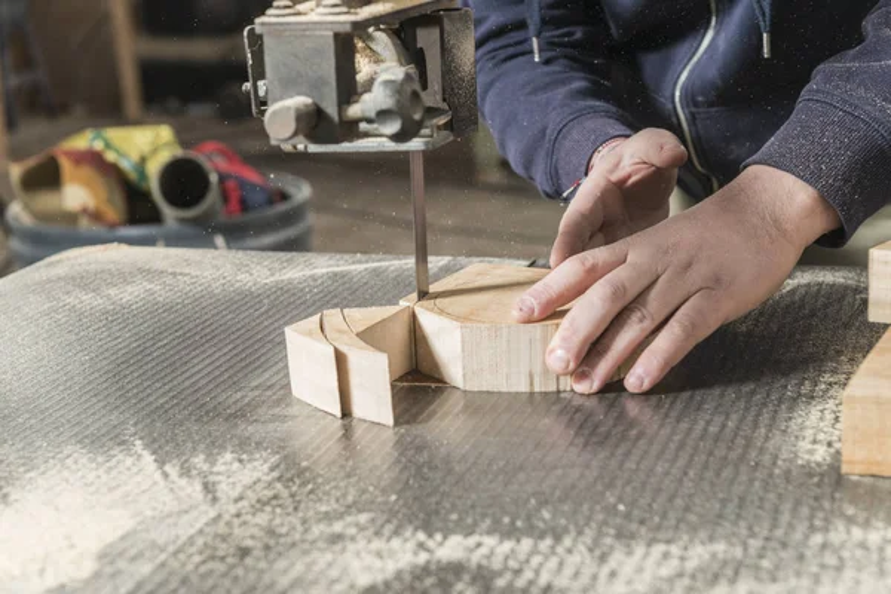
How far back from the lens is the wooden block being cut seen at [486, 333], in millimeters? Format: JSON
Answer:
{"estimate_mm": 998}
